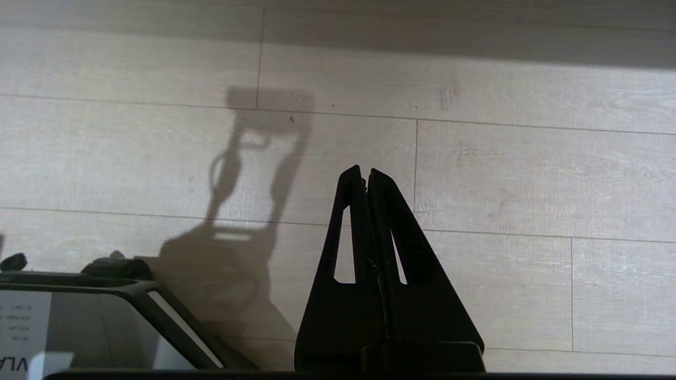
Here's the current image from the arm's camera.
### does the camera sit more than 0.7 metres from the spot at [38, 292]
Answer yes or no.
no

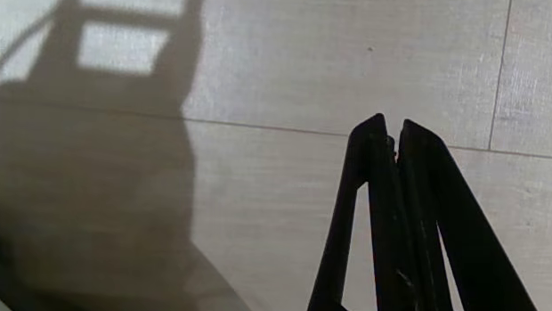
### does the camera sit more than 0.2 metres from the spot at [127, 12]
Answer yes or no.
yes

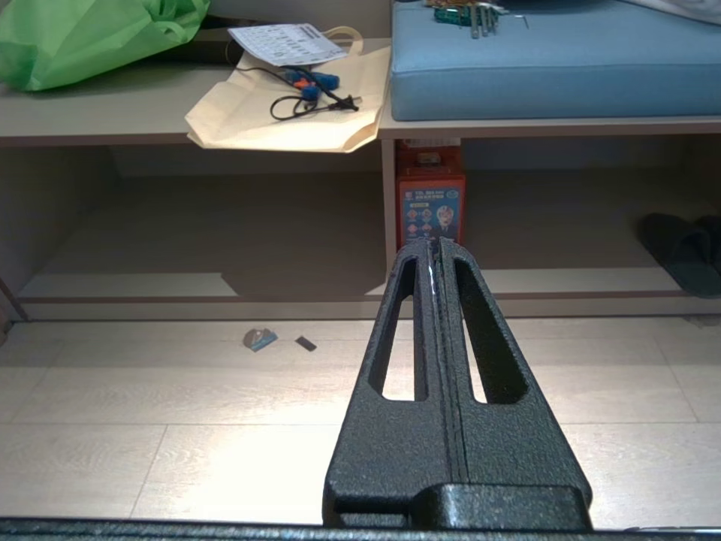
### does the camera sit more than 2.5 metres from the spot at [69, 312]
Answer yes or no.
no

